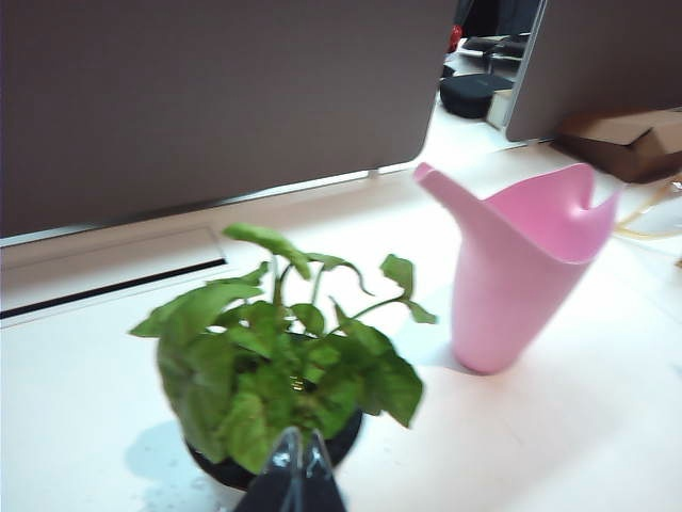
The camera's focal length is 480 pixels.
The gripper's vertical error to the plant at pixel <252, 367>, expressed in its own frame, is 0.114 metres down.
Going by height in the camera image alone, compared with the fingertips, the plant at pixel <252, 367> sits higher.
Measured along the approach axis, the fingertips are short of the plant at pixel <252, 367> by 0.151 metres.
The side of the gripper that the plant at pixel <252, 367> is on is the left.
